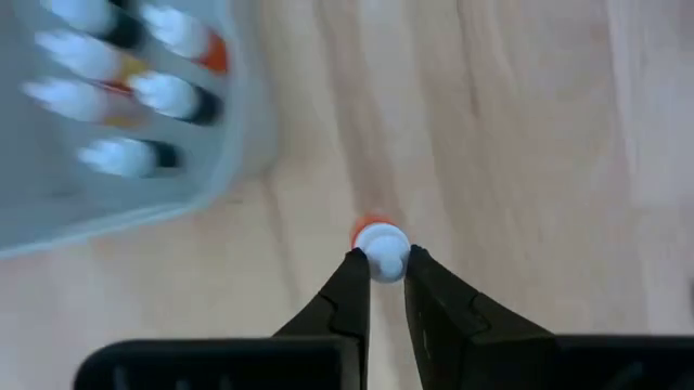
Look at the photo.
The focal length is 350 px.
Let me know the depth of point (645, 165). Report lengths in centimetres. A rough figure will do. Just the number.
18
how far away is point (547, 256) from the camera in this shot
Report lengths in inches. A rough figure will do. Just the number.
7
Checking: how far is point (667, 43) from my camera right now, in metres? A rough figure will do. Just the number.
0.17
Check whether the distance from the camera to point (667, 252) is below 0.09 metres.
Nope.
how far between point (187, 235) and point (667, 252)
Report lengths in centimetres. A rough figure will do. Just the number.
26
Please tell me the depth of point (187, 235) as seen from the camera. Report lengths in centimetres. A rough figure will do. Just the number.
20
